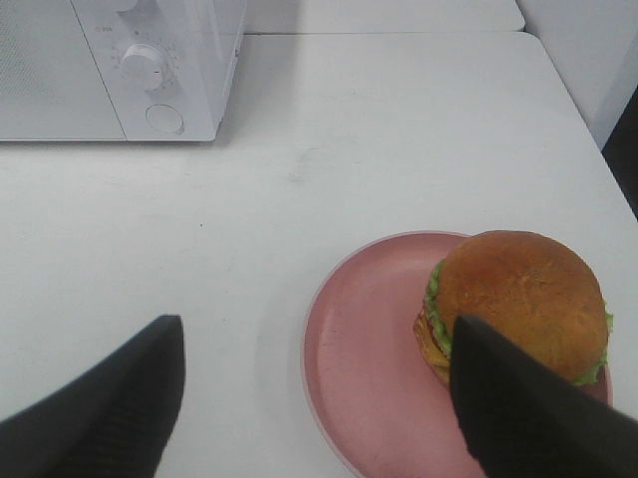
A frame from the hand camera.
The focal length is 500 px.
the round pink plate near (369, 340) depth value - 37.9 centimeters.
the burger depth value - 28.7 centimeters.
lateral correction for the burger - Right 11.7 centimeters.
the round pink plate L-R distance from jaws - Right 4.3 centimeters.
